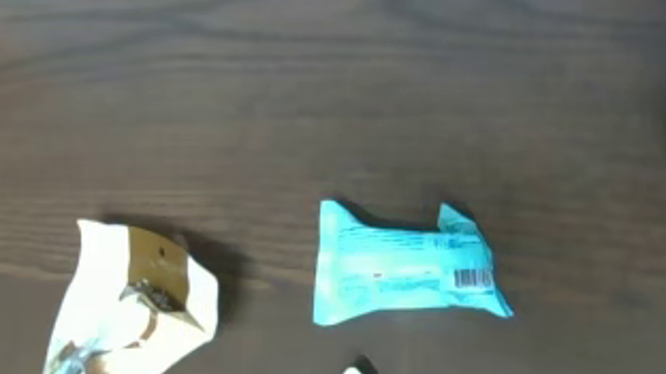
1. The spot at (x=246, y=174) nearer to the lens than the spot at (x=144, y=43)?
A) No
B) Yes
B
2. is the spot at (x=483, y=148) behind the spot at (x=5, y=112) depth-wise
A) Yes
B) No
B
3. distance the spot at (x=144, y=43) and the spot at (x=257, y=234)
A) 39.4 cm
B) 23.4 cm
B
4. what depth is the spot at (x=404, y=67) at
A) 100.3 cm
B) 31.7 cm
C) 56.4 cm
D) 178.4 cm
C
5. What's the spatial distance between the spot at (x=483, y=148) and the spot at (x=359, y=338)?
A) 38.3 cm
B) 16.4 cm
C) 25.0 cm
B
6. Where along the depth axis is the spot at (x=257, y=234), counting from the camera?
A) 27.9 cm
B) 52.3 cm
B
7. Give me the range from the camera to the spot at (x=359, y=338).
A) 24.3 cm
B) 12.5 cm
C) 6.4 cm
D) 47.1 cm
D
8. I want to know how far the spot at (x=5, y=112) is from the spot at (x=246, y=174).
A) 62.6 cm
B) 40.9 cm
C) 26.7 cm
C
